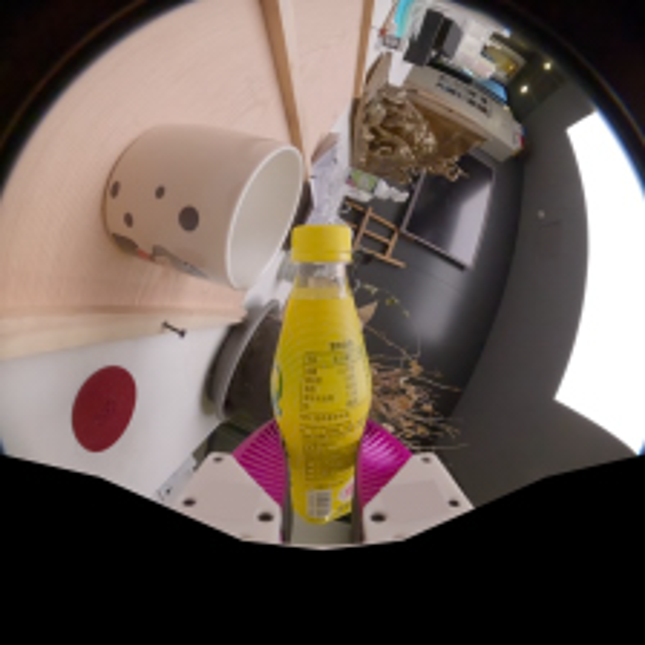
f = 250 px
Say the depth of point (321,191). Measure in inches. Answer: 22.2 inches
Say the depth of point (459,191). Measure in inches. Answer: 89.5 inches
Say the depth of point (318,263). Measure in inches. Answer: 4.1 inches
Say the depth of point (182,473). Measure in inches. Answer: 36.7 inches
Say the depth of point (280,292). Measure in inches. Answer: 26.8 inches
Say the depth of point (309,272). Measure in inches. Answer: 4.2 inches
